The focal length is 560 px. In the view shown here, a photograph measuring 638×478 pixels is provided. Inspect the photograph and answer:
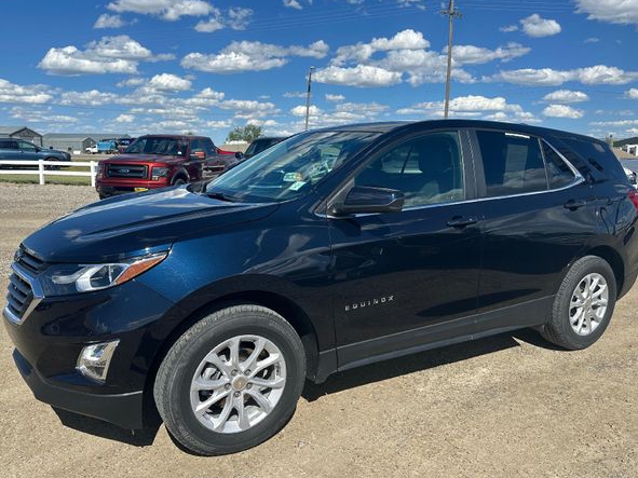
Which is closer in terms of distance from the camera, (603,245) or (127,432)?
(127,432)

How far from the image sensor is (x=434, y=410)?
3.61 metres

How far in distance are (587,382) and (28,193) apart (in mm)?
16823

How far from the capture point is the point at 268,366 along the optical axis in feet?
10.2

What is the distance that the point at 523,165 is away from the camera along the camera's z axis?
430 centimetres

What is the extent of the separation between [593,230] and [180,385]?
339 cm

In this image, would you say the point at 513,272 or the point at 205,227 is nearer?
the point at 205,227

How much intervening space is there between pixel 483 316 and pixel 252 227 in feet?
6.14

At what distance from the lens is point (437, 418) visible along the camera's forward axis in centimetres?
351

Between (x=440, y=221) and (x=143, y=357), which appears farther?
(x=440, y=221)

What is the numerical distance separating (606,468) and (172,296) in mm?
2449

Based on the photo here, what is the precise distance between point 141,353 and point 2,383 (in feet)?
5.63

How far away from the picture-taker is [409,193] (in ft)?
12.1

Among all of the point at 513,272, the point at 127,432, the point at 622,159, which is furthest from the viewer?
the point at 622,159

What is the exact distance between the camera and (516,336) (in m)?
5.05

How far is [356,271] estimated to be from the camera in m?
3.30

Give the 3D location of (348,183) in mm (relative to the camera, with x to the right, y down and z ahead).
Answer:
(177, -336, 3424)

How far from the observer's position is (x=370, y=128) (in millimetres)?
3972

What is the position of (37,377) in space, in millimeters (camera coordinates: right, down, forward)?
(-1476, 724, 2921)

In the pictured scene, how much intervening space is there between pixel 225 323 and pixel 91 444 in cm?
110

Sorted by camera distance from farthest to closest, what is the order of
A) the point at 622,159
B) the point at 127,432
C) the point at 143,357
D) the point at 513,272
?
the point at 622,159 → the point at 513,272 → the point at 127,432 → the point at 143,357

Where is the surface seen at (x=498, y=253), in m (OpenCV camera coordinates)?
(1.25, 0.10, 3.93)

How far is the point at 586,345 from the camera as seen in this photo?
15.4 feet
